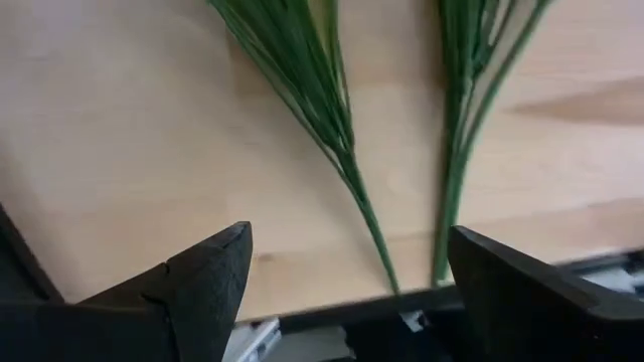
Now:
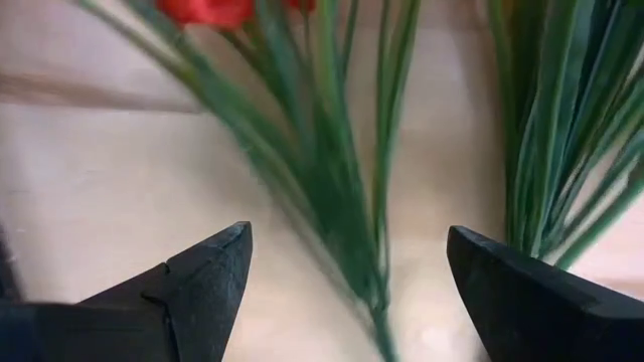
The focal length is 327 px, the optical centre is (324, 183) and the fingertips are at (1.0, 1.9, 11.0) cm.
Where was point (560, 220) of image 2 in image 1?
[485, 40]
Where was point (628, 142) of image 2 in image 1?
out of view
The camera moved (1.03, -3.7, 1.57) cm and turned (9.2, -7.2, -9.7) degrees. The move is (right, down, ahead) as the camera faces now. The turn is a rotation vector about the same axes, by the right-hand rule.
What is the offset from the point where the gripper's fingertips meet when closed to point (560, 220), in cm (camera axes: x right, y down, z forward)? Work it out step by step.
In image 1: (485, 40)
Lens distortion: small
Without the rotation = (485, 40) rotated by (-9.2, 7.2, 9.7) degrees = (548, 123)
Disparity in y = 123 - 220 = -97 px
Pixels from centre = 123 - 183 = -60 px
Depth = (focal length × move down - pixels from centre × move ahead) / disparity = (327 × (-3.7) - (-60) × 1.57) / (-97) = (-1209.9 - (-94.2)) / (-97) = -1115.7 / (-97) = 11.5 cm
Right of the camera = (x - centre x) × depth / focal length = (560 - 324) × 11.5 / 327 = 8.3 cm
Down from the camera = (y - centre y) × depth / focal length = (220 - 183) × 11.5 / 327 = 1.3 cm
Offset = (right, down, depth) - fingertips = (8.3, 1.3, 11.5) - (1.0, 1.9, 11.0) = (7.3, -0.6, 0.5) cm
Between the fingers? no
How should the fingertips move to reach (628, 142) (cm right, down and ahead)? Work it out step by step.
In image 1: out of view, so can't triangulate
Estimated depth ≈ 11.1 cm
Right of the camera ≈ 10.5 cm
Down from the camera ≈ -1.4 cm
Offset = (right, down, depth) - fingertips = (10.5, -1.4, 11.1) - (1.0, 1.9, 11.0) = (9.5, -3.3, 0.1) cm
Between the fingers? no
